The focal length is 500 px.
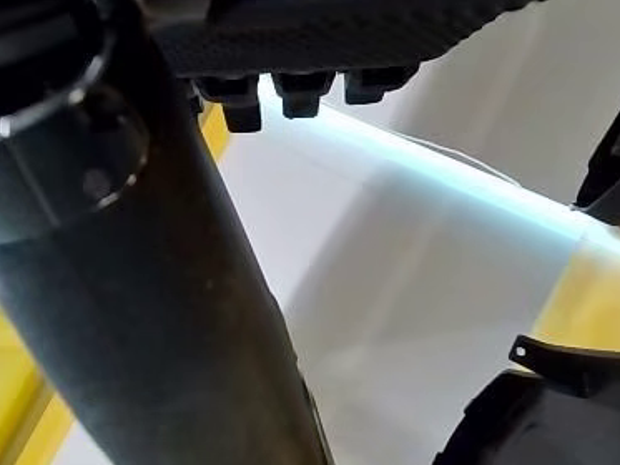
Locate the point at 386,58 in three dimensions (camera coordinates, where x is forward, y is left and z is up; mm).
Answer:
(70, -10, 23)

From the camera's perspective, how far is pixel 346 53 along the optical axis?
68 millimetres

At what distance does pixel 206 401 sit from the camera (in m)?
0.075

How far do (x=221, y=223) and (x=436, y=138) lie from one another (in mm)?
773

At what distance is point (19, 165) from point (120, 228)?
0.013m

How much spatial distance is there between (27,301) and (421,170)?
2.478 feet

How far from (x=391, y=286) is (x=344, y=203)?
145mm

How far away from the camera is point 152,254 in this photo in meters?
0.060

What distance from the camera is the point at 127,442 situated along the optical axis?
2.98 inches

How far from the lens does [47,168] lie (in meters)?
0.051

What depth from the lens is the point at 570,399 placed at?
0.907ft

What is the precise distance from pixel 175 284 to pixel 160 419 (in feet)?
0.080

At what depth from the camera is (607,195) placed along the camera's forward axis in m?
0.324

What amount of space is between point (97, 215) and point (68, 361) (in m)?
0.024

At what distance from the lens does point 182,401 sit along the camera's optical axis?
0.073 meters

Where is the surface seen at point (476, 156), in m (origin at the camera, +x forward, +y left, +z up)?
(0.783, -0.243, 0.111)

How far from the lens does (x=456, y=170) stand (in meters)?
0.769

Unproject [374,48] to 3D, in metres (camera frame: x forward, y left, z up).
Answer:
(0.067, -0.008, 0.024)
